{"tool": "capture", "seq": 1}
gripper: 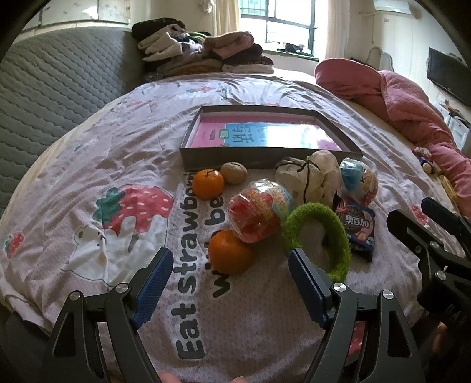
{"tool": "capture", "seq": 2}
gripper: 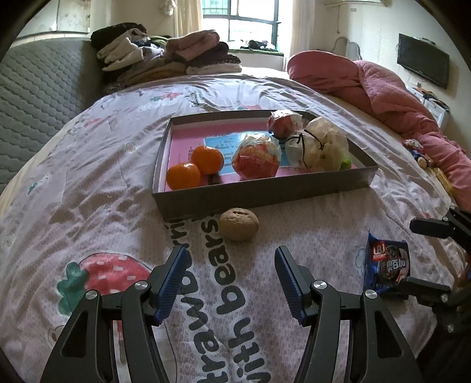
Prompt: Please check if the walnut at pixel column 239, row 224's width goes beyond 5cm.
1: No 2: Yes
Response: 1: No

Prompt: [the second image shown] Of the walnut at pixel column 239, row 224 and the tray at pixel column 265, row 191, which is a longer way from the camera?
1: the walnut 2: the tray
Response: 2: the tray

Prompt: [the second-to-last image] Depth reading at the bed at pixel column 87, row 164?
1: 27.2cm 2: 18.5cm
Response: 1: 27.2cm

